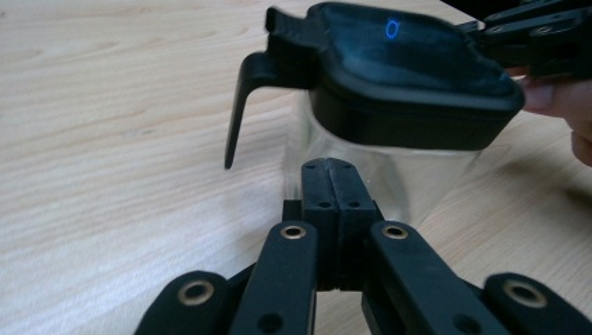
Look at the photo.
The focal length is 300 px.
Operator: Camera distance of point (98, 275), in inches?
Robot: about 5 inches
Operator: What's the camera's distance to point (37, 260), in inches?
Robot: about 5 inches
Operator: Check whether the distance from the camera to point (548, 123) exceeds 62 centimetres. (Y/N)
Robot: N
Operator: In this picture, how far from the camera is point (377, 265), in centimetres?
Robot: about 7 centimetres
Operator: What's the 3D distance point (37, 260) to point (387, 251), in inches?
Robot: about 6 inches
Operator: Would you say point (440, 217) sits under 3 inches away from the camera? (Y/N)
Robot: N
